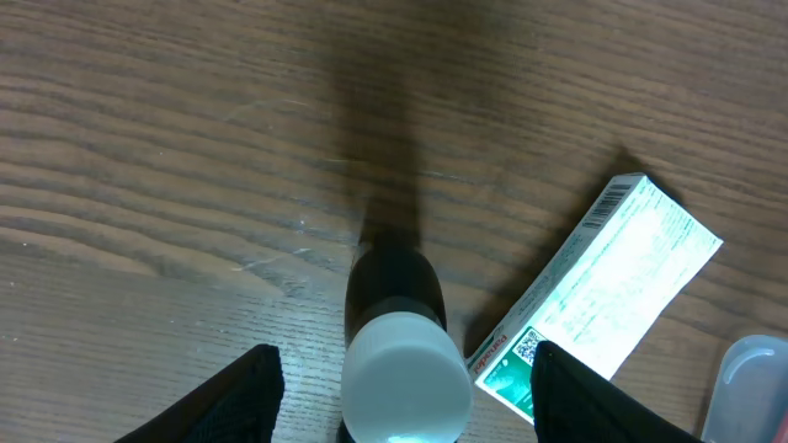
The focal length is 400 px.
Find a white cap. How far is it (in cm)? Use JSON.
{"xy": [406, 380], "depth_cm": 8.6}
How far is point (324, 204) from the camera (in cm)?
19.3
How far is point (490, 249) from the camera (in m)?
0.201
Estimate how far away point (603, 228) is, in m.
0.177
